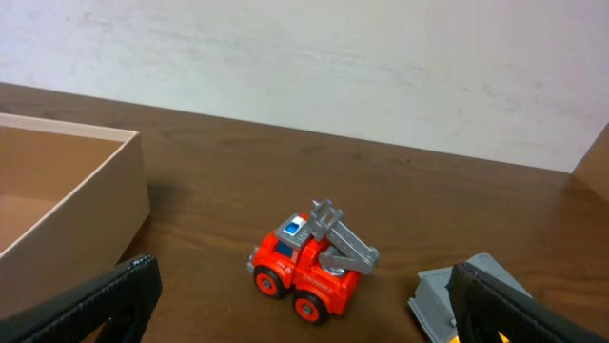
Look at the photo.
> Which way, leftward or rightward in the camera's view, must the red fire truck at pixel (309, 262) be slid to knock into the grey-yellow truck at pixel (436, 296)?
Rightward.
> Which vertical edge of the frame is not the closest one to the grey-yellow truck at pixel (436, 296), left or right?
Left.
